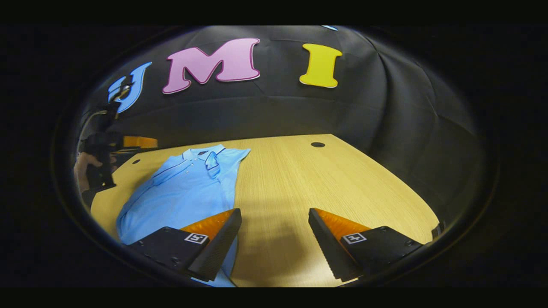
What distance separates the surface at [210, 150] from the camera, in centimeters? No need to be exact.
46 centimeters
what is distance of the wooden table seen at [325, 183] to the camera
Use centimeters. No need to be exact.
28 centimeters
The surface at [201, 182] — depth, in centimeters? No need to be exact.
30 centimeters
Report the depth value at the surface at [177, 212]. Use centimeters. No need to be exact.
20 centimeters
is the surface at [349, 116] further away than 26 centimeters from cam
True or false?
true
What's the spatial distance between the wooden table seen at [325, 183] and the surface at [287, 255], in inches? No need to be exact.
8 inches
